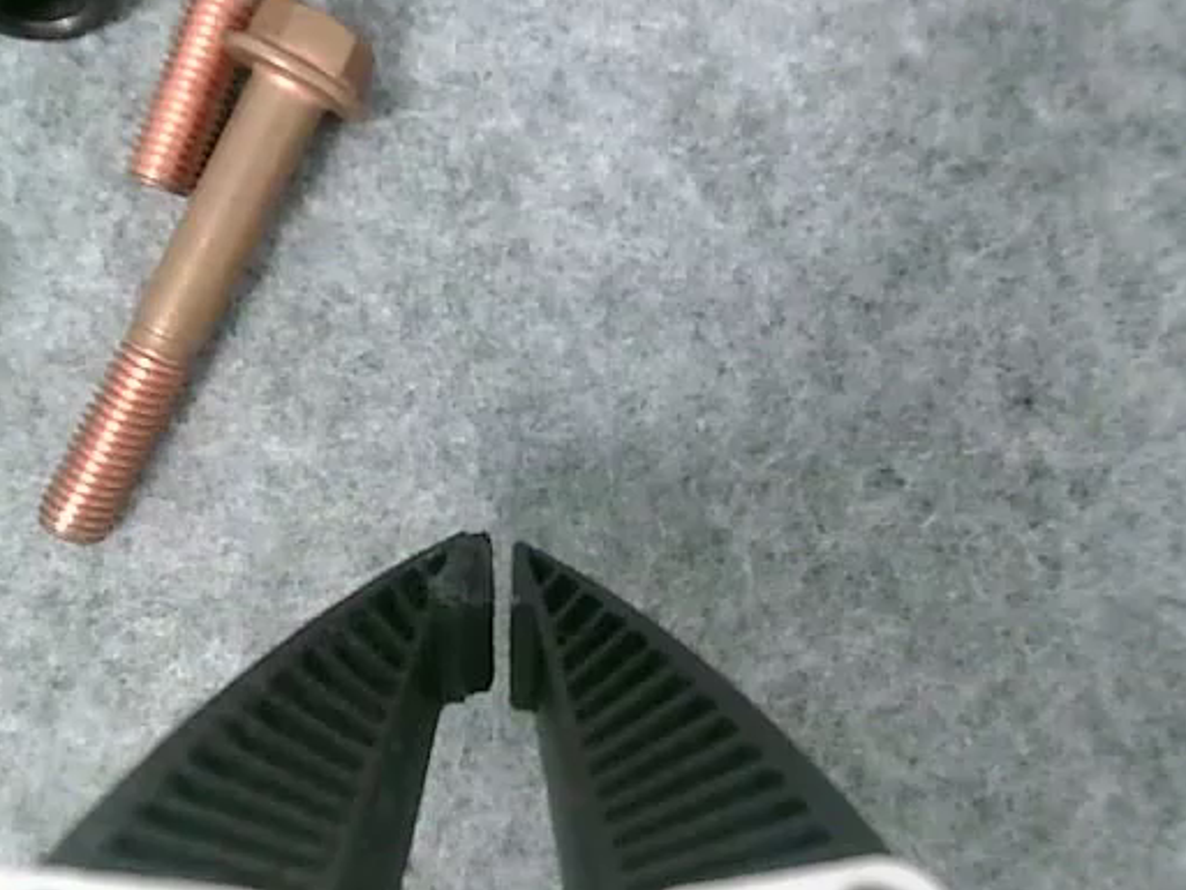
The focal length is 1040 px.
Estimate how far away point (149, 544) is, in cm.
14.2
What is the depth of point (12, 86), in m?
0.149
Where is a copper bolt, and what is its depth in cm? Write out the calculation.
Position in the image: (308, 65)
Endpoints: (110, 531), (320, 12)
Size in pixels = √((320 - 110)² + (531 - 12)²) = 560 px
True size ≈ 7.5 cm
Depth = focal length · true size / size in pixels = 1040 · 7.5 / 560 = 13.9 cm
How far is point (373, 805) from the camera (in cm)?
8.8
